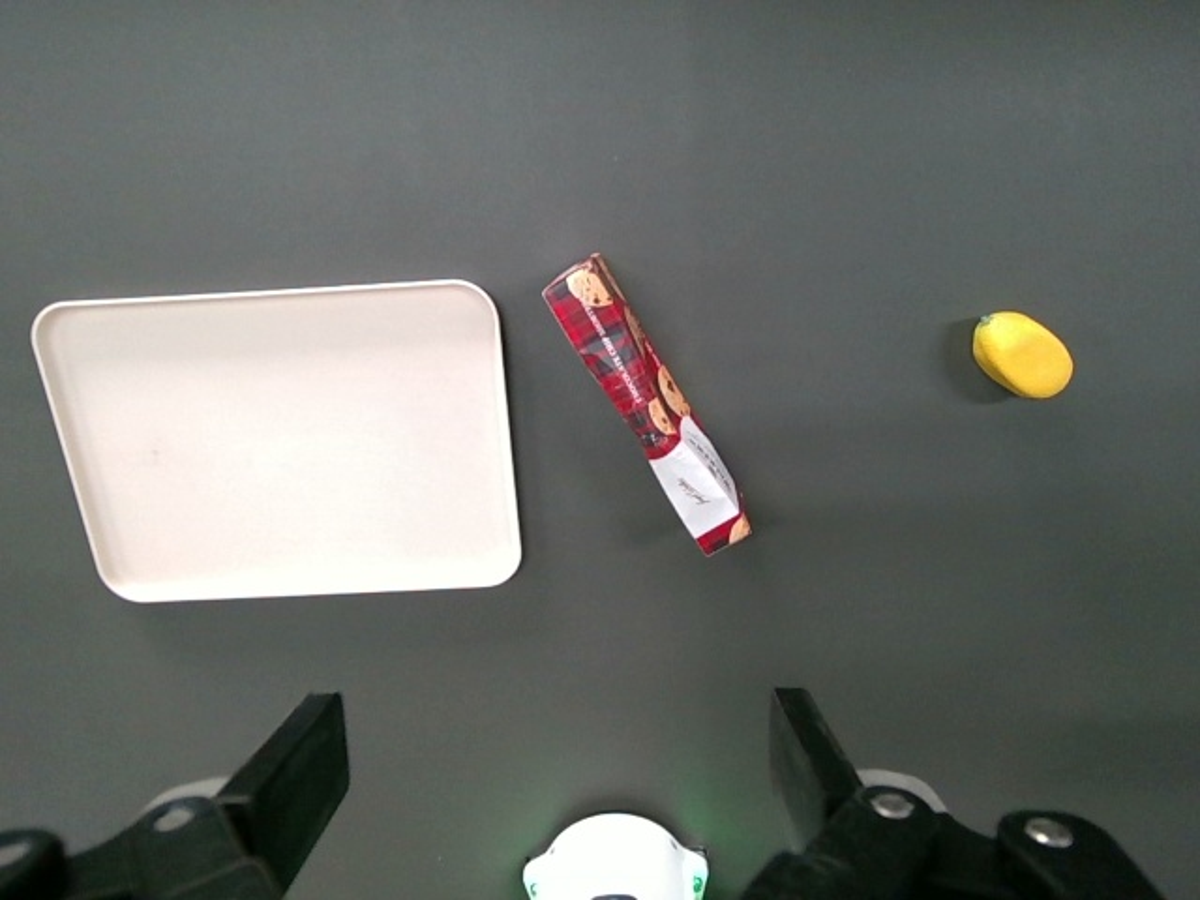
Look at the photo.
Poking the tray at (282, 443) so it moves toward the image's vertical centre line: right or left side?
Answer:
Left.
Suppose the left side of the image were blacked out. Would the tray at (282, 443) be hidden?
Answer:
Yes.
